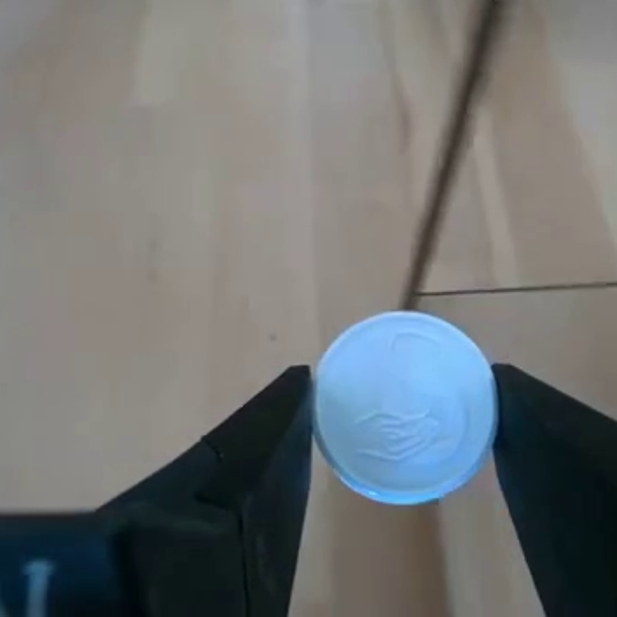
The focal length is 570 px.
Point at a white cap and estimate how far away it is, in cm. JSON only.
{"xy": [402, 401], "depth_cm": 10.1}
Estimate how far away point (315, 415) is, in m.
0.100
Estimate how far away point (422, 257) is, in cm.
26.3
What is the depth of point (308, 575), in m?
0.201
